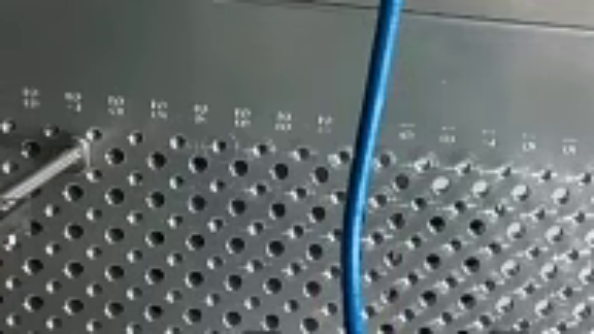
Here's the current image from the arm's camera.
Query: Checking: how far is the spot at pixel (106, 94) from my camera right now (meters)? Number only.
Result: 0.435
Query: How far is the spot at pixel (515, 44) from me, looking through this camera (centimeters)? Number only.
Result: 41.7
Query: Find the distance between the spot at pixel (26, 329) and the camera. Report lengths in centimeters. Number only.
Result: 47.6
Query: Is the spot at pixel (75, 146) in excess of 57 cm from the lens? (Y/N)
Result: N
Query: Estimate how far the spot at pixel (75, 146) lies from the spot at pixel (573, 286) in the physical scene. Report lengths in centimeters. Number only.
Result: 25.1
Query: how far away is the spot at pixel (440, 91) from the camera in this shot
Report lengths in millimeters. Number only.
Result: 424
